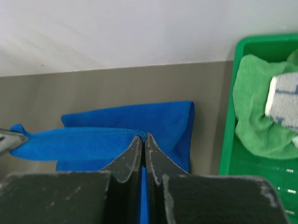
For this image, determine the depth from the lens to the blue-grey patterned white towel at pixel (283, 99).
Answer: 20.9 cm
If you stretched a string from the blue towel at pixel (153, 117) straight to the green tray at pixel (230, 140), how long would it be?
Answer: 13.0 cm
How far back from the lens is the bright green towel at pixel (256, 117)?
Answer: 23.0 cm
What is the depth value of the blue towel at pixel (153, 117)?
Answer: 31.3 cm
